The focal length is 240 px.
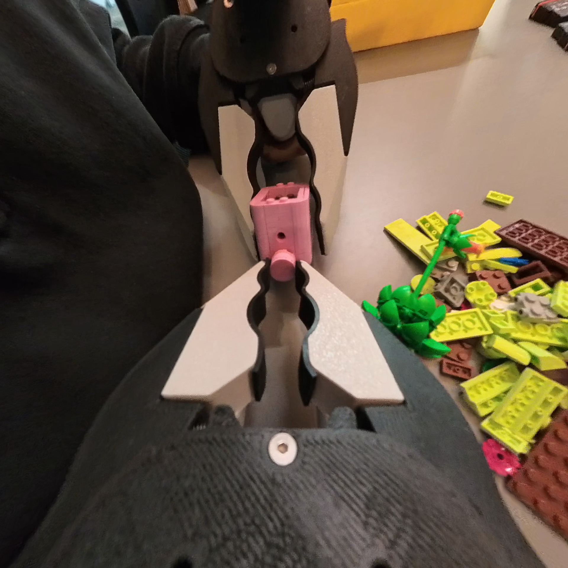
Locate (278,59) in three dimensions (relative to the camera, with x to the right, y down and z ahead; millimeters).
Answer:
(-3, -132, 140)

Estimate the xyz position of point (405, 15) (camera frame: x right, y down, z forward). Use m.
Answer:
(0.153, -0.338, 0.300)

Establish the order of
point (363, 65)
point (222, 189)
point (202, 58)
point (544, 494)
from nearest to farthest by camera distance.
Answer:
point (544, 494), point (202, 58), point (222, 189), point (363, 65)

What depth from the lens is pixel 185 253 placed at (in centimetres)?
17.5

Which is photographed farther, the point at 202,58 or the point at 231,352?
the point at 202,58

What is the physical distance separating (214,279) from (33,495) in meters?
0.143

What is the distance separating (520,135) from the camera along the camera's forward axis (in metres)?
0.219

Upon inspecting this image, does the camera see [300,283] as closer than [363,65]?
Yes

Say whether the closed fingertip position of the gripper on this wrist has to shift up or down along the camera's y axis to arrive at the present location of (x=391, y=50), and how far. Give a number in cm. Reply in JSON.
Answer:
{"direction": "up", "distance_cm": 30.2}

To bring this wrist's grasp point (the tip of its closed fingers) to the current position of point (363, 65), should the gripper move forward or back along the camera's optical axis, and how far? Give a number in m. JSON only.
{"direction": "forward", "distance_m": 0.165}

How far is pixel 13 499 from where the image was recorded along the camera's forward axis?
0.079m

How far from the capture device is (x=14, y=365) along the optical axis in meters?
0.090

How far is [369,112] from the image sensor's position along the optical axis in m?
0.270

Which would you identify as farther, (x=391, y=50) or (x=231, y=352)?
(x=391, y=50)

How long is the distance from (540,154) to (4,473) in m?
0.382

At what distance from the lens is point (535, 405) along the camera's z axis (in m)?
0.117

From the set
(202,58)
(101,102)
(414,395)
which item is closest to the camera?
(414,395)

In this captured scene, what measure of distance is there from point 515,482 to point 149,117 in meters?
0.299

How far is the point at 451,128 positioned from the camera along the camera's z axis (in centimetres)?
23.8

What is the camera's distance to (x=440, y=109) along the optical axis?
0.254m

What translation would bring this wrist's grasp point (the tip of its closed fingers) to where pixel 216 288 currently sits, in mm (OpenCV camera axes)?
(-55, 18, 43)

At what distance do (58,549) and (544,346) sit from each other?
0.661 feet

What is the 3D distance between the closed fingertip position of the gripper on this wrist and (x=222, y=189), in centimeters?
14.5

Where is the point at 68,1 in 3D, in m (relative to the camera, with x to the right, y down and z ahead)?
(-0.121, -0.159, 0.134)

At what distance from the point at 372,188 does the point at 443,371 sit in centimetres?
16.0

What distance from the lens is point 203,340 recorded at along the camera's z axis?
8.0 centimetres

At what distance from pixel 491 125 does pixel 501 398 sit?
0.254 m
